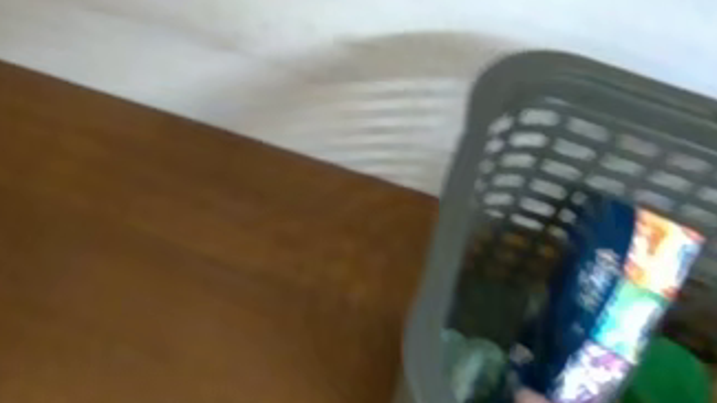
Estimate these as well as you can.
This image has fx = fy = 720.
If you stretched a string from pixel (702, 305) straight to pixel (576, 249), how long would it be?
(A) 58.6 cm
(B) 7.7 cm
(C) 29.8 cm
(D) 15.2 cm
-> D
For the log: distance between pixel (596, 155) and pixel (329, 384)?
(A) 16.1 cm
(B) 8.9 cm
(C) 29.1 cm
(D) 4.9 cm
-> C
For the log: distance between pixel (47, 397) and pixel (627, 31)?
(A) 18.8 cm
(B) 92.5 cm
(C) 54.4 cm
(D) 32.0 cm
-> C
